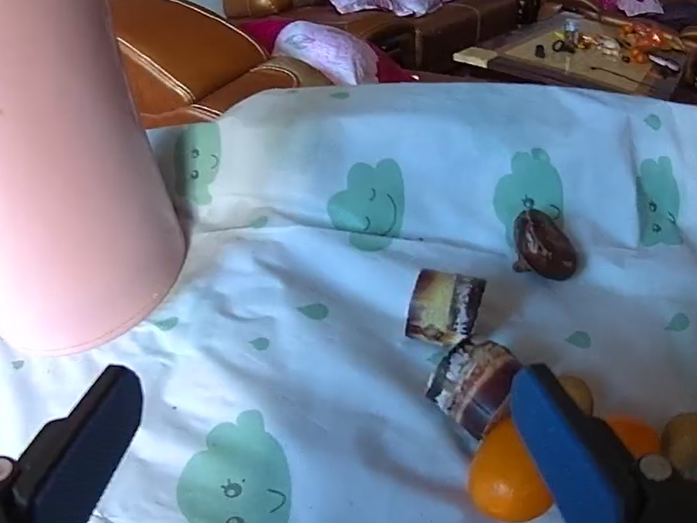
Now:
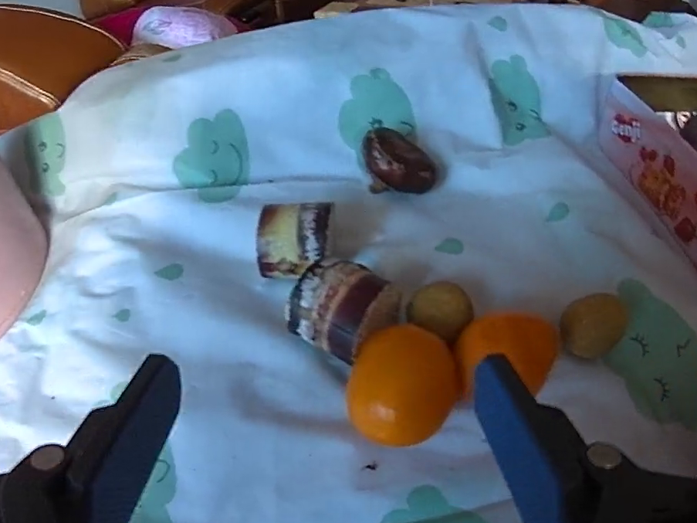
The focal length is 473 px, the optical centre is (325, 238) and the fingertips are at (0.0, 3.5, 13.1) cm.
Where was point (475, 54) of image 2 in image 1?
[628, 149]
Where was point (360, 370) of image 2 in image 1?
[487, 446]
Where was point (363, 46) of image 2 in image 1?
[528, 124]
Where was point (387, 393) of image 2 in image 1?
[513, 474]
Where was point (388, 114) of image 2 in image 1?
[540, 195]
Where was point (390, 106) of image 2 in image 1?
[544, 187]
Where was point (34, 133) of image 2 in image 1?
[188, 138]
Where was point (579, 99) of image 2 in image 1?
out of view
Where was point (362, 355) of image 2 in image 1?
[491, 433]
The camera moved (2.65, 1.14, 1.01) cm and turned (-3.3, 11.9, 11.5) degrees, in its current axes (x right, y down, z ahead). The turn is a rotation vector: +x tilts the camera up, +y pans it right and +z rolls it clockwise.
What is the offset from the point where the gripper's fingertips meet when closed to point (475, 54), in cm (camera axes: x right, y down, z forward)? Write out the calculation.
Match in image 1: (628, 149)
Lens distortion: too large to triangulate
Depth by eye ≈ 26.5 cm
Right of the camera ≈ 9.2 cm
Down from the camera ≈ -11.3 cm
Offset = (right, down, depth) - fingertips = (9.2, -11.3, 26.5) - (0.0, 3.5, 13.1) = (9.2, -14.8, 13.4) cm
Is that point where the fingertips would close? no
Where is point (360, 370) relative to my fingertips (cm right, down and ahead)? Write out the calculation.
Match in image 1: (487, 446)
Lens distortion: too large to triangulate
Depth by eye ≈ 14.3 cm
Right of the camera = (x - centre x) · depth / focal length = (360 - 325) · 14.3 / 473 = 1.1 cm
Down from the camera = (y - centre y) · depth / focal length = (370 - 238) · 14.3 / 473 = 4.0 cm
Offset = (right, down, depth) - fingertips = (1.1, 4.0, 14.3) - (0.0, 3.5, 13.1) = (1.1, 0.5, 1.2) cm
Is that point where the fingertips would close? maybe
